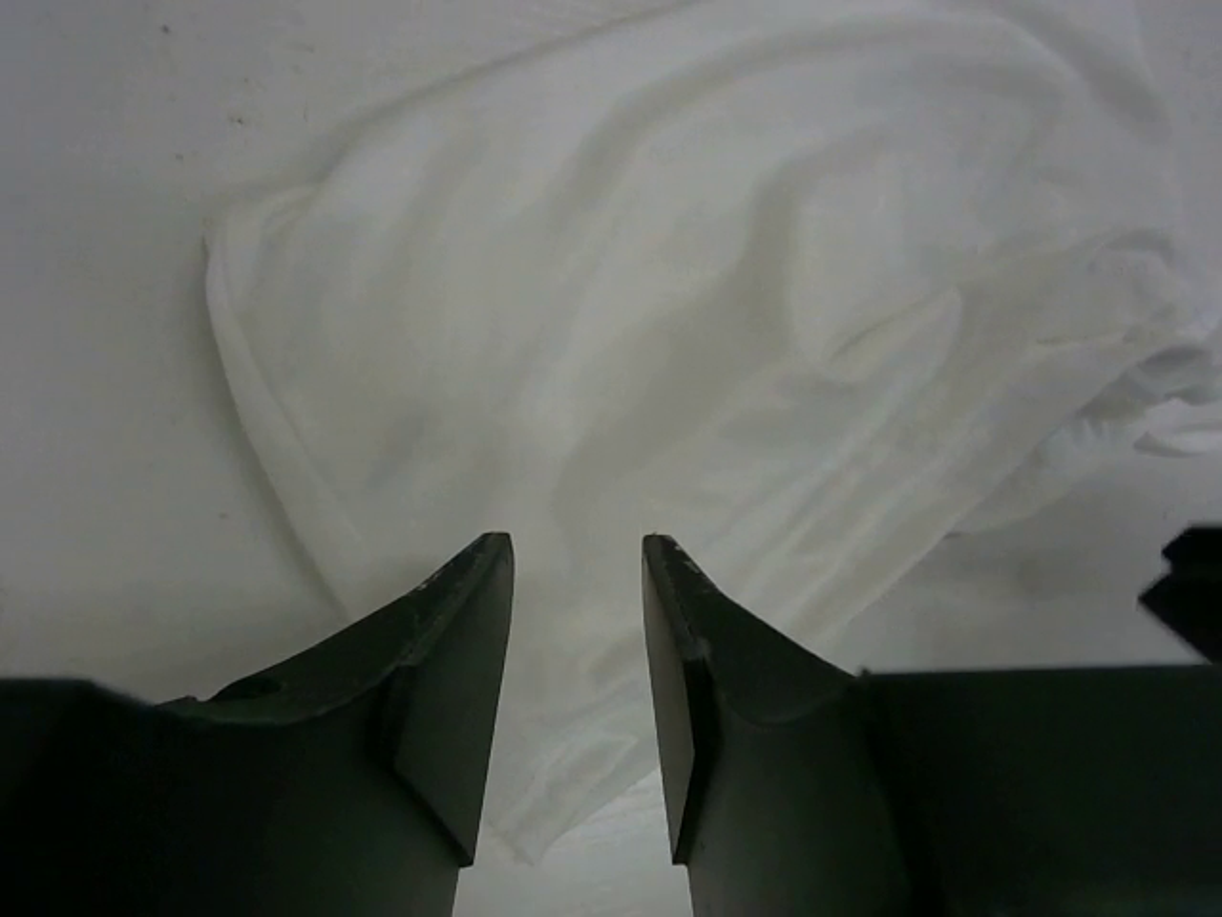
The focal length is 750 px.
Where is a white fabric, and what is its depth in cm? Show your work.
Pixel: (749, 281)
Edge pixels: (548, 50), (902, 571)
Apparent span = √((902 - 548)² + (571 - 50)²) = 630 px
True span ≈ 18.7 cm
Depth = focal length × true span / apparent span = 750 × 18.7 / 630 = 22.3 cm
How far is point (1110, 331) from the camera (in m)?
0.269
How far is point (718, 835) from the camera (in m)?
0.062
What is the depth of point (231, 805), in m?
0.048
